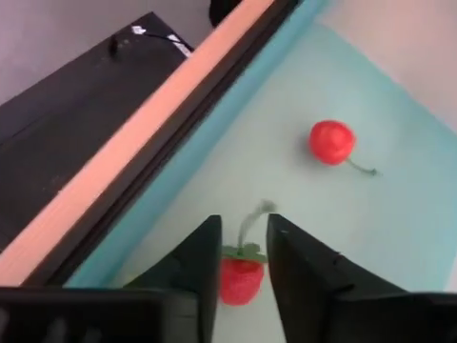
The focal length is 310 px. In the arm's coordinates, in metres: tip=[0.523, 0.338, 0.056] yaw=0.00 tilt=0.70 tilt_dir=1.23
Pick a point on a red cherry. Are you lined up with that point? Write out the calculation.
Red cherry: at (331, 141)
Spot straight below the gripper: (211, 241)
Offset right in the image ≈ 0.063 m
Offset up in the image ≈ 0.054 m
Image right, in the arm's axes = (cos(yaw), sin(yaw)) = (cos(0.00), sin(0.00)) = (1.000, 0.000)
Image up, in the arm's axes = (-sin(yaw), cos(yaw)) = (0.000, 1.000)
Move = offset right × image right + offset up × image up = 0.063 × (1.000, 0.000) + 0.054 × (0.000, 1.000) = (0.063, 0.054) m
New position = tip + move = (0.523, 0.338) + (0.063, 0.054) = (0.586, 0.392) m
Distance to move = √(0.063² + 0.054²) = 0.083 m
Lined up (within 0.02 m)? 0.083 ≥ 0.02, so no
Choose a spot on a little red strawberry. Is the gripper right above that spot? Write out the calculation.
Little red strawberry: at (237, 279)
Spot straight below the gripper: (211, 241)
Offset right in the image ≈ 0.009 m
Offset up in the image ≈ -0.018 m
Image right, in the arm's axes = (cos(yaw), sin(yaw)) = (cos(0.00), sin(0.00)) = (1.000, 0.000)
Image up, in the arm's axes = (-sin(yaw), cos(yaw)) = (0.000, 1.000)
Move = offset right × image right + offset up × image up = 0.009 × (1.000, 0.000) + (-0.018) × (0.000, 1.000) = (0.009, -0.018) m
New position = tip + move = (0.523, 0.338) + (0.009, -0.018) = (0.532, 0.320) m
Distance to move = √(0.009² + (-0.018)²) = 0.02012 m
Lined up (within 0.02 m)? 0.02012 ≥ 0.02, so no
